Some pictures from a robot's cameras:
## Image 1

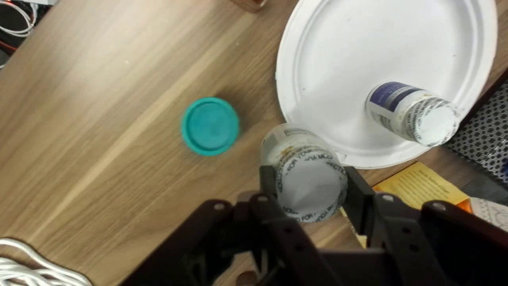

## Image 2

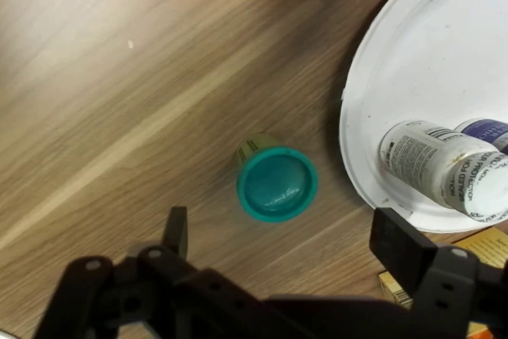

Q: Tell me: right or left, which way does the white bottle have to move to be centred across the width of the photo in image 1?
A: Left.
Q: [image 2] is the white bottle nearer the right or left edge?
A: Right.
